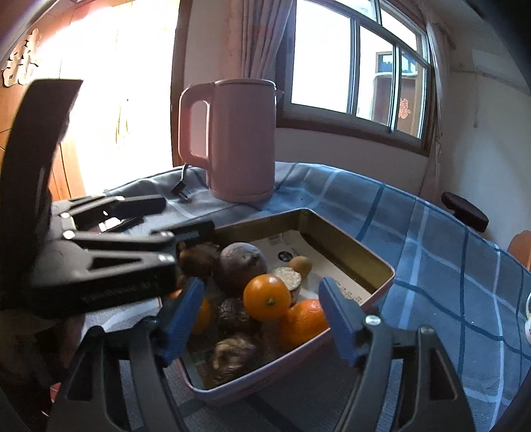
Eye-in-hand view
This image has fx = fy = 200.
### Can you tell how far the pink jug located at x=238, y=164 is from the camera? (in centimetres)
34.9 centimetres.

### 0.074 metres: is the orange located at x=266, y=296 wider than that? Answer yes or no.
No.

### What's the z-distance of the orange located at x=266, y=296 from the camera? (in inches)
5.0 inches.

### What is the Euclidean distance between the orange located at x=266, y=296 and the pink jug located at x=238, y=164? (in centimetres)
27.4 centimetres.

